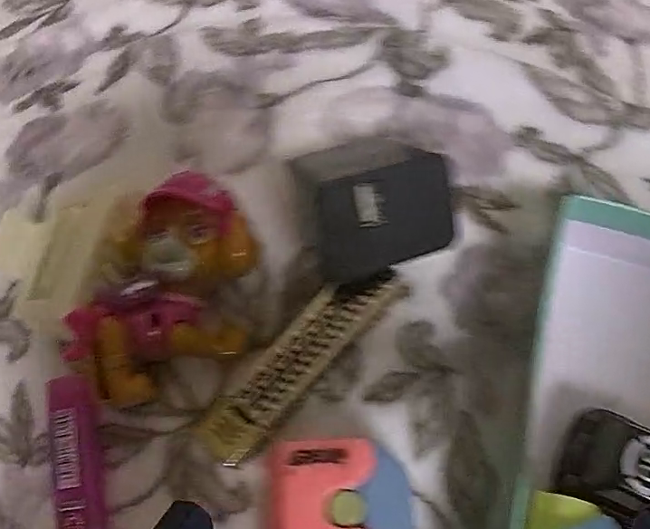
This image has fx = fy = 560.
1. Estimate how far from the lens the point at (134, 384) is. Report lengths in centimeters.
Maybe 15.4 cm.
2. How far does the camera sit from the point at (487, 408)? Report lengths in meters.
The depth is 0.168 m.
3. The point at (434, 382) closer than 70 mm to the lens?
Nope
